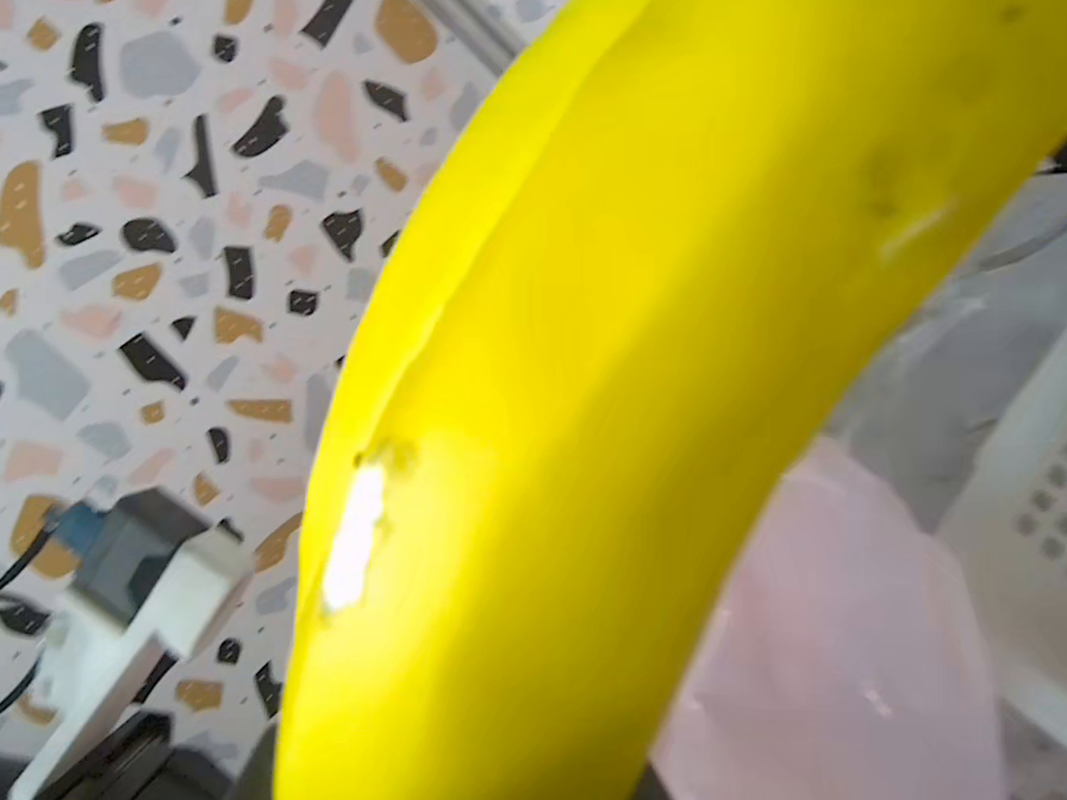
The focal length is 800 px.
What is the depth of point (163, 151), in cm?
65.2
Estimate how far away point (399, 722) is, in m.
0.065
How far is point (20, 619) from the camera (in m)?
0.630
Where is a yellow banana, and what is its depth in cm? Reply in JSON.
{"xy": [865, 7], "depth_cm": 5.4}
